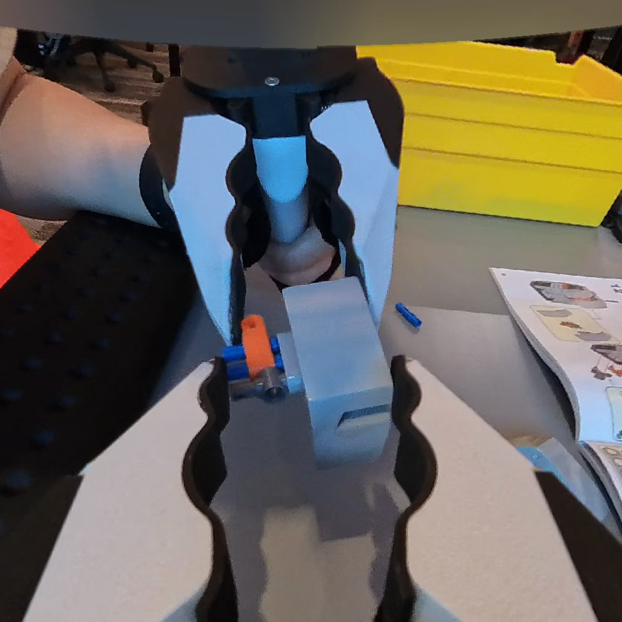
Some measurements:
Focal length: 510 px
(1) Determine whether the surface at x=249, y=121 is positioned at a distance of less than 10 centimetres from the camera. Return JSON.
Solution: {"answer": false}
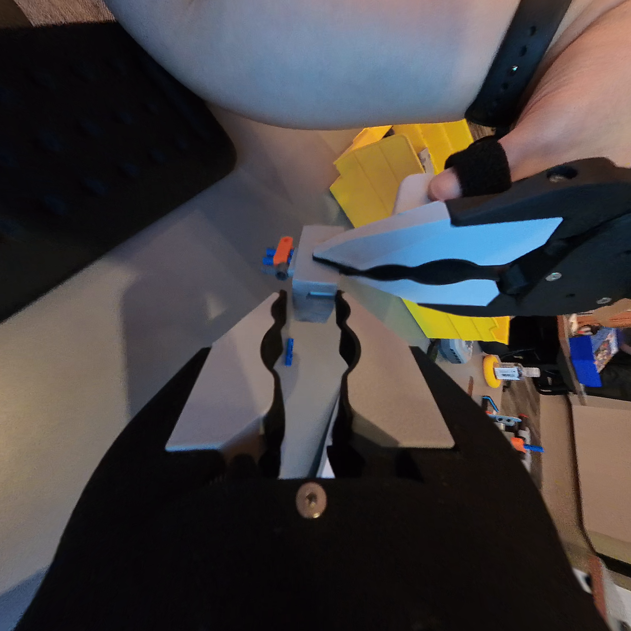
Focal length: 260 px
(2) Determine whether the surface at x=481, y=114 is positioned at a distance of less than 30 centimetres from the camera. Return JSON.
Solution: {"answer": true}
